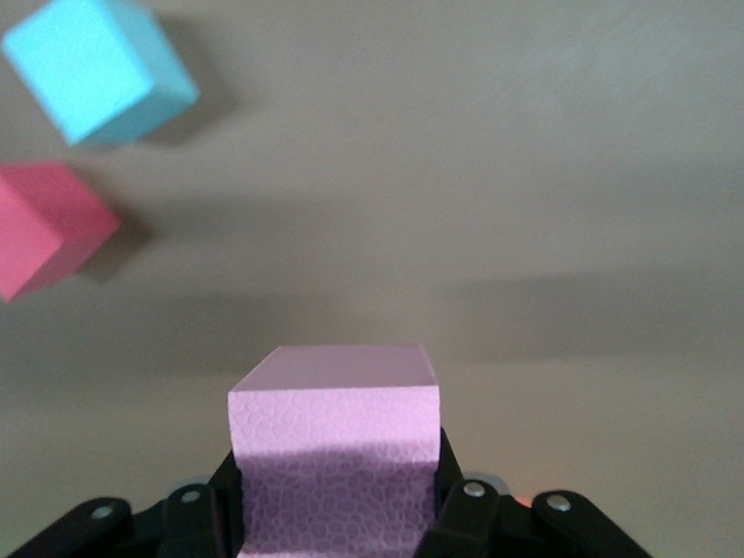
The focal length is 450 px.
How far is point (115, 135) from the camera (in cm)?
25.5
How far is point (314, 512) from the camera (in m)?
0.128
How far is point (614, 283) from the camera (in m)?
0.321
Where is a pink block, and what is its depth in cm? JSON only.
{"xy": [334, 423], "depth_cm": 12.7}
